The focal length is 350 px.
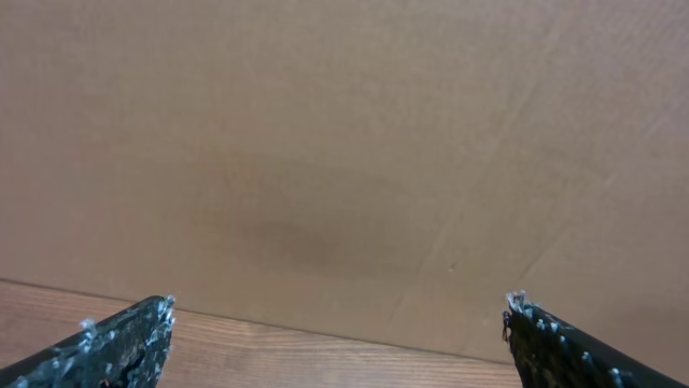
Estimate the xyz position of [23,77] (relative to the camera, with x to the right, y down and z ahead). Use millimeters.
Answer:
(-327, -119, 351)

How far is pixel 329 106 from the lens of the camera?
342mm

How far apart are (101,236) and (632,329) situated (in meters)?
0.82

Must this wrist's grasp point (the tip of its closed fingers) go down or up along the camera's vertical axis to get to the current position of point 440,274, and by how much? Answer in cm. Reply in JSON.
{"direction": "down", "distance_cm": 7.9}

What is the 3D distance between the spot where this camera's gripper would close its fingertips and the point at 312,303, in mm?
495

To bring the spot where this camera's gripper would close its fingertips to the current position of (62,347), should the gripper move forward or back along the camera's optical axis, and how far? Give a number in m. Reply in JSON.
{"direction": "back", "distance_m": 0.030}

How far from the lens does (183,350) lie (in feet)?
1.85

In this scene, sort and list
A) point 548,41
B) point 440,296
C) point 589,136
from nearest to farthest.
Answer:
point 548,41, point 589,136, point 440,296

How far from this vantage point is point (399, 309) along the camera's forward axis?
1.831 feet

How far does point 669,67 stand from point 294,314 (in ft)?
1.83

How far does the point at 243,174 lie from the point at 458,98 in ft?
0.81

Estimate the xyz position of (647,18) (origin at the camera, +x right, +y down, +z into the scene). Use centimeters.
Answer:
(23.6, -13.7, 27.1)

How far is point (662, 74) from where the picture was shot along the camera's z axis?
0.30m

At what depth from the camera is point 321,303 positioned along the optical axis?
0.56 meters

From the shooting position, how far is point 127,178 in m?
0.43

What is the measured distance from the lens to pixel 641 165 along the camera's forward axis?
1.163 feet

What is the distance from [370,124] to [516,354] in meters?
0.28

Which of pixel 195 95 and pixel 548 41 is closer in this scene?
pixel 548 41

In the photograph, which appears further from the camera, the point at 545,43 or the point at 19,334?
the point at 19,334

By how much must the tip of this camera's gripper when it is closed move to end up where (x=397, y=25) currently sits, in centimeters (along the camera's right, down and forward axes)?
(4.4, -17.4, 19.5)

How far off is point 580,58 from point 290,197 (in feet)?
1.05

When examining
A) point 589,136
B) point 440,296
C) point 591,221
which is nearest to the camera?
point 589,136

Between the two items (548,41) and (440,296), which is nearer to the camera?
(548,41)

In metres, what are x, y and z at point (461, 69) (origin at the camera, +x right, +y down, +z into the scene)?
(0.102, -0.110, 0.308)

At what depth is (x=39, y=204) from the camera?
0.47m

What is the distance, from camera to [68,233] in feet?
1.67

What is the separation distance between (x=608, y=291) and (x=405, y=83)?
1.405 ft
